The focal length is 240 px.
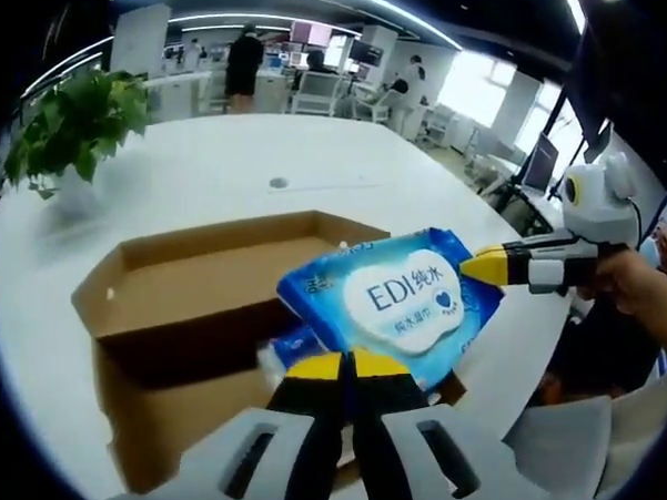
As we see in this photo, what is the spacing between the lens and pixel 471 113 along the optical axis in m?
3.695

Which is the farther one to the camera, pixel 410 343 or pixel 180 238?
pixel 180 238

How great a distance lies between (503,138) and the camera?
128.36 inches

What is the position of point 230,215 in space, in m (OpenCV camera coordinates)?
(-0.177, -0.058, 0.370)

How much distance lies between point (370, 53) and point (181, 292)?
12.978 ft

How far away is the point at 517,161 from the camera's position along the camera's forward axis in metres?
3.144

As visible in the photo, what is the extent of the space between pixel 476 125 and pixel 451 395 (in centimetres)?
522.7

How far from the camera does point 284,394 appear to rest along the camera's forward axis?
0.237 feet

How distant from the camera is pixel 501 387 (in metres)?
0.236

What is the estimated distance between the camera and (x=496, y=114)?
3.230 meters

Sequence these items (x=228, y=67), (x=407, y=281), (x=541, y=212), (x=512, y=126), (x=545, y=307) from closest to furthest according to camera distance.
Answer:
(x=407, y=281), (x=545, y=307), (x=541, y=212), (x=228, y=67), (x=512, y=126)

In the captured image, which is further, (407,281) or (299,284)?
(407,281)

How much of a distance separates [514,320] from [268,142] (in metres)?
0.757

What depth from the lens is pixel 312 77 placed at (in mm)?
1960

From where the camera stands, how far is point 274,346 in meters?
0.200

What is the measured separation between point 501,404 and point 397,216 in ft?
1.338

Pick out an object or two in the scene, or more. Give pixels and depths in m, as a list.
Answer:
- blue wipes pack (395, 298): 0.150 m
- open cardboard shoe box (184, 282): 0.219 m

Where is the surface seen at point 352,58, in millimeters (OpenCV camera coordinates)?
(226, -2830, 2594)
